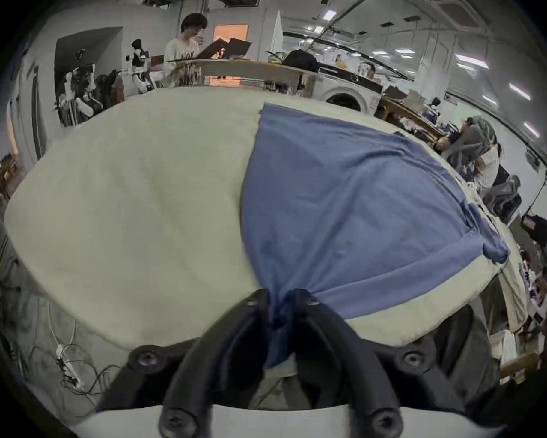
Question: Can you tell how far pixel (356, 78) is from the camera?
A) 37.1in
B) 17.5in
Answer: A) 37.1in

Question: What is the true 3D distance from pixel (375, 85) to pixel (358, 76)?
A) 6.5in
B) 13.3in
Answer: A) 6.5in

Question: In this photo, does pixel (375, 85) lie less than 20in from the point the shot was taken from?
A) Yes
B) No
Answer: B) No

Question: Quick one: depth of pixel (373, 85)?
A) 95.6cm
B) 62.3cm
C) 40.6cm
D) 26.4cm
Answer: A) 95.6cm

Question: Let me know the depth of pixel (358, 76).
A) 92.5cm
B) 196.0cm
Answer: A) 92.5cm

